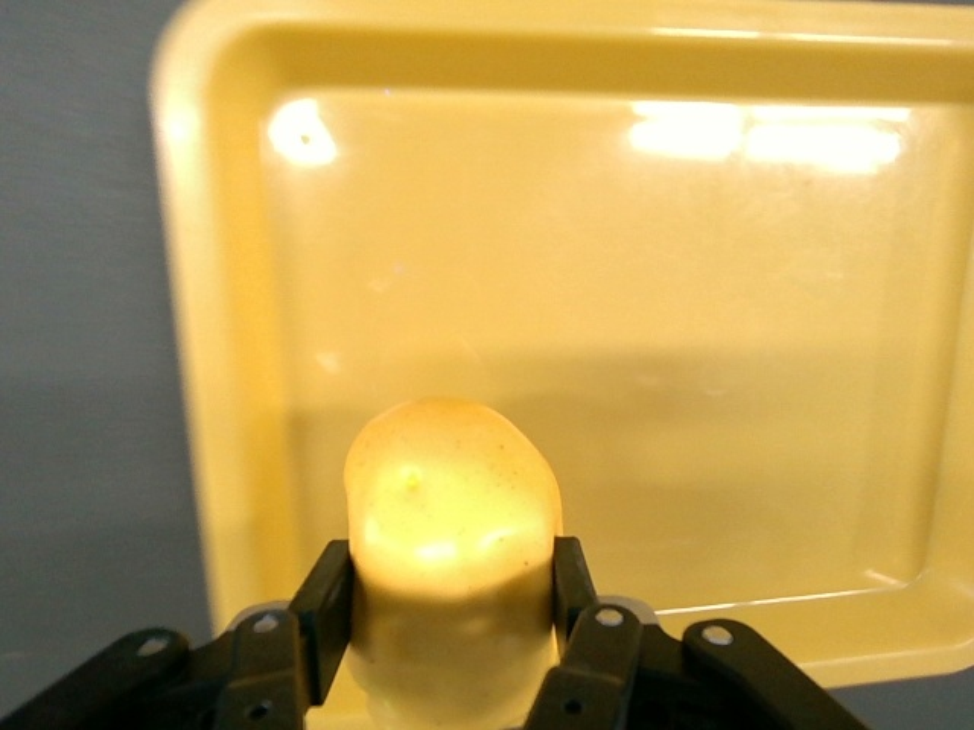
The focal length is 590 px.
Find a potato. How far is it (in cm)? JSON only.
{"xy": [449, 523], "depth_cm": 13.4}
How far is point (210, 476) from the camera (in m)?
0.200
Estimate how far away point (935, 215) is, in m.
0.245
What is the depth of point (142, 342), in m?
0.214
